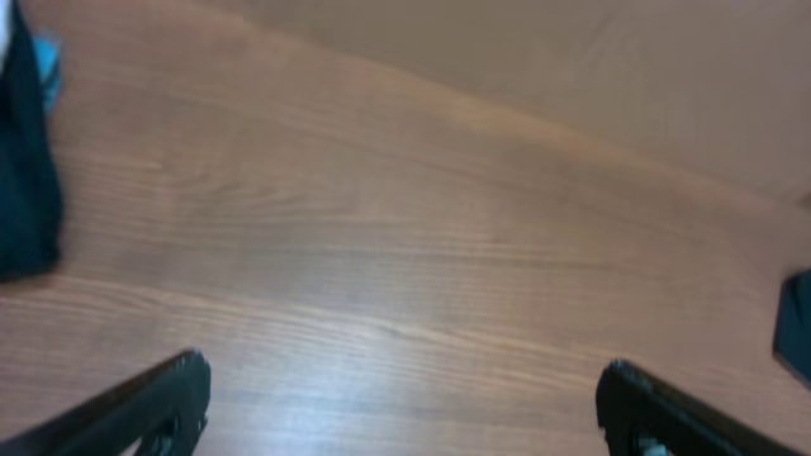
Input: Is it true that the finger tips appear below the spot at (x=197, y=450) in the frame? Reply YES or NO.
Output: NO.
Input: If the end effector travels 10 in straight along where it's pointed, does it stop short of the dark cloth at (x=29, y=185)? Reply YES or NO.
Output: NO.
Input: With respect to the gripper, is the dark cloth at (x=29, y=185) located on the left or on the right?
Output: Left, that's it.
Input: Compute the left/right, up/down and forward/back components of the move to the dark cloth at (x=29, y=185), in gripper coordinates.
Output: The gripper should go 10.1 in to the left, 0.9 in down and 7.5 in forward.
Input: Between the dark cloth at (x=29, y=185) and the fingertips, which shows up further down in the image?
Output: The fingertips are further down in the image.
